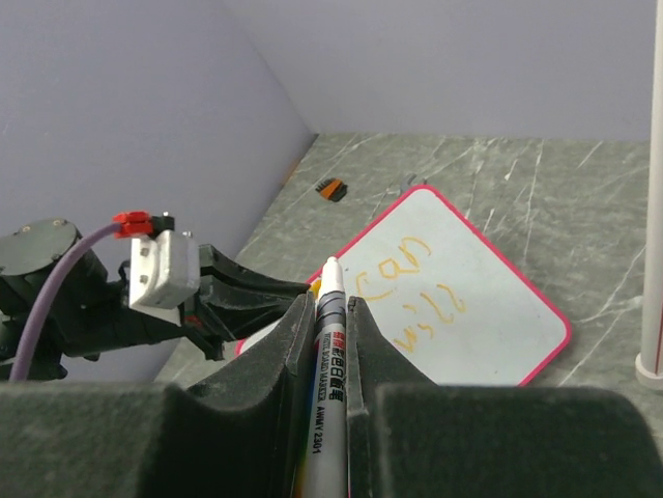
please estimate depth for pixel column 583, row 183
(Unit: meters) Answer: 0.679m.
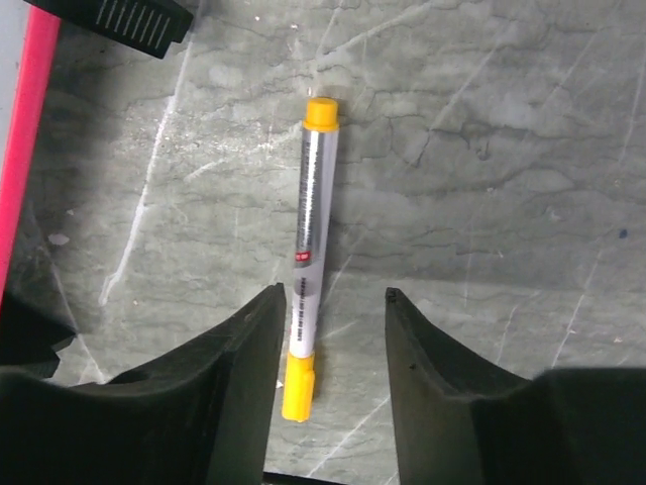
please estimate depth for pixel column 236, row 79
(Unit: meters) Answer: 0.133m.
